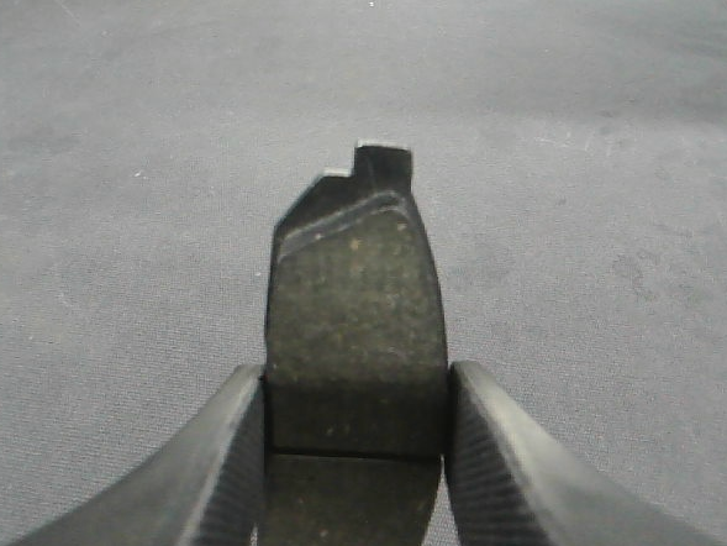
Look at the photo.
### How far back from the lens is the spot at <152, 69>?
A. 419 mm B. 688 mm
B

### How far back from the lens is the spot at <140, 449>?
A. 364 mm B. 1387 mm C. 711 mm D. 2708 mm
A

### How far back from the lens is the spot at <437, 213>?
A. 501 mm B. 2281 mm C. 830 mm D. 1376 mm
A

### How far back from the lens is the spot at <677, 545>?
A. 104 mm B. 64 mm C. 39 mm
B

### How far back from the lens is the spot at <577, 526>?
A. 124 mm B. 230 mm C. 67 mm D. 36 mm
C

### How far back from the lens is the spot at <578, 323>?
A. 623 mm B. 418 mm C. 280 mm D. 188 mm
B

